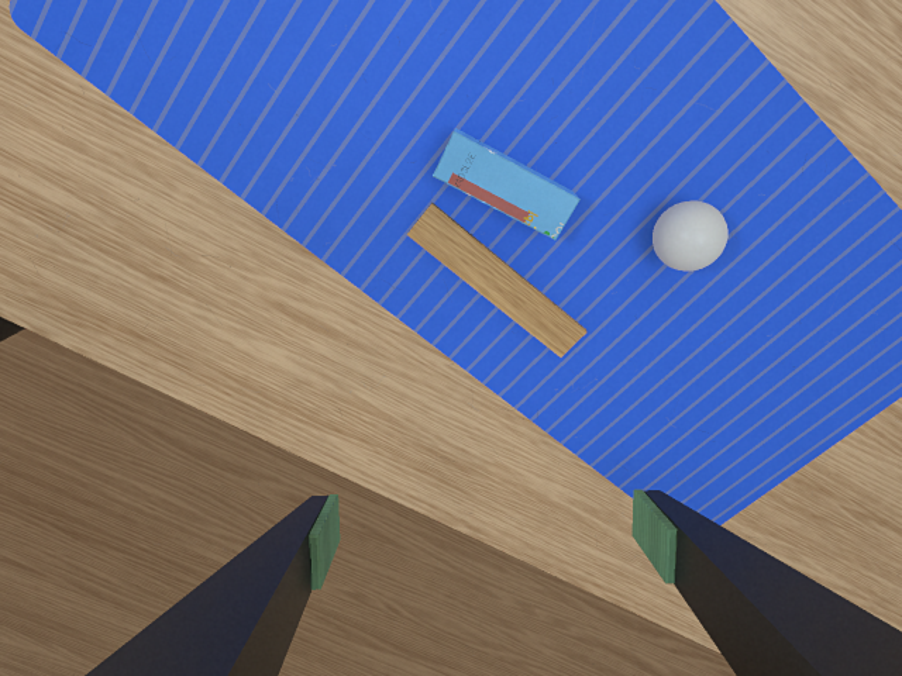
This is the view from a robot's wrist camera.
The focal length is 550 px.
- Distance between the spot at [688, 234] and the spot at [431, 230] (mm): 146
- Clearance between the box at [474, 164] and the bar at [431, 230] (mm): 18
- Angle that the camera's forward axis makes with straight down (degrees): 24
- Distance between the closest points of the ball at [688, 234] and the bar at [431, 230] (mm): 64
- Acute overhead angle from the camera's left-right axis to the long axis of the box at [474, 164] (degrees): 27
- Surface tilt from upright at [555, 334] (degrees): 90
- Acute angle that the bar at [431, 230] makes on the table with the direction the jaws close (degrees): 40
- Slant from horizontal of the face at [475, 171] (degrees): 0
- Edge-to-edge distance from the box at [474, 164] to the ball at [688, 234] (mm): 49
